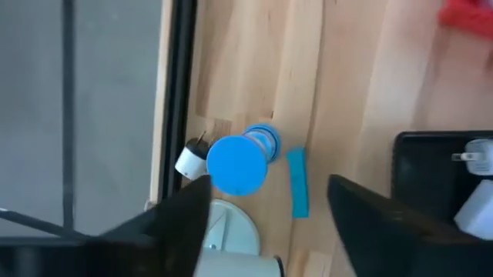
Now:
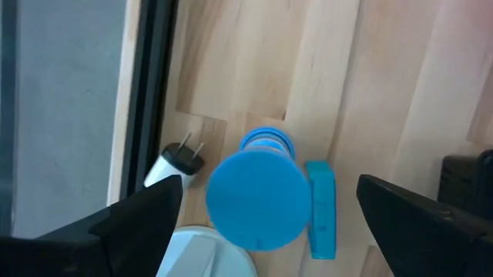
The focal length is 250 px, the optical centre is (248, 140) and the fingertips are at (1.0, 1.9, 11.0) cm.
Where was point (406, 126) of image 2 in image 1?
[364, 116]
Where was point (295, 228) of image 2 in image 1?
[256, 179]
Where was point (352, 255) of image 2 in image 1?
[322, 213]
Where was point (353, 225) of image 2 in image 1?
[321, 192]
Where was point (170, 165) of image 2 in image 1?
[192, 153]
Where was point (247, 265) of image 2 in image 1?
[249, 225]
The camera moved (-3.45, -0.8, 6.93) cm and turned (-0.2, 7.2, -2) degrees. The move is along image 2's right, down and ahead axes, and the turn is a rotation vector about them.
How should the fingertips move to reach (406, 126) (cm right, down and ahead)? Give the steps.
Same point in image 1: (364, 116)
Lens distortion: small
With the camera's turn undone = (364, 116) rotated by (0.2, -7.2, 2) degrees = (329, 120)
Shift in x = 329 − 406 = -77 px
Pixels from centre = 329 − 248 = 81 px
Depth = (focal length × move right − pixels from centre × move ahead) / shift = (250 × (-3.45) − 81 × 6.93) / (-77) = (-862.5 − 561.33) / (-77) = -1423.83 / (-77) = 18.5 cm
Right of the camera = (x − centre x) × depth / focal length = (406 − 248) × 18.5 / 250 = 11.7 cm
Down from the camera = (y − centre y) × depth / focal length = (126 − 140) × 18.5 / 250 = -1.0 cm
Offset = (right, down, depth) − fingertips = (11.7, -1.0, 18.5) − (1.0, 1.9, 11.0) = (10.7, -2.9, 7.5) cm
If I closed now, would that point be between the fingertips? no
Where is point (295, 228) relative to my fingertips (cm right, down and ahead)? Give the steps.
Same point in image 1: (256, 179)
Lens distortion: small
With the camera's turn undone = (256, 179) rotated by (0.2, -7.2, 2) degrees = (223, 178)
Shift in x = 223 − 295 = -72 px
Pixels from centre = 223 − 248 = -25 px
Depth = (focal length × move right − pixels from centre × move ahead) / shift = (250 × (-3.45) − (-25) × 6.93) / (-72) = (-862.5 − (-173.25)) / (-72) = -689.25 / (-72) = 9.6 cm
Right of the camera = (x − centre x) × depth / focal length = (295 − 248) × 9.6 / 250 = 1.8 cm
Down from the camera = (y − centre y) × depth / focal length = (228 − 140) × 9.6 / 250 = 3.4 cm
Offset = (right, down, depth) − fingertips = (1.8, 3.4, 9.6) − (1.0, 1.9, 11.0) = (0.8, 1.5, -1.4) cm
If I closed now, would that point be between the fingertips? yes
